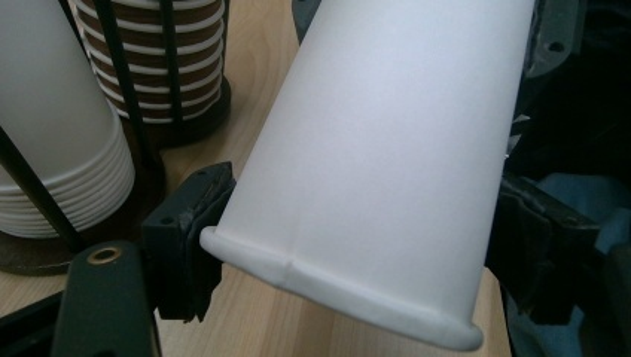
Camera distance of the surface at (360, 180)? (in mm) The depth is 64 mm.
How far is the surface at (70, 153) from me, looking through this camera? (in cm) Around 14.3 cm.
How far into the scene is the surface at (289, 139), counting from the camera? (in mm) The depth is 72 mm.
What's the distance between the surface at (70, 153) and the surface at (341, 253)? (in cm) Around 14.3 cm, point to point.
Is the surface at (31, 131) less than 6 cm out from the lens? No.
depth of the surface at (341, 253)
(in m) It's about 0.061 m away.
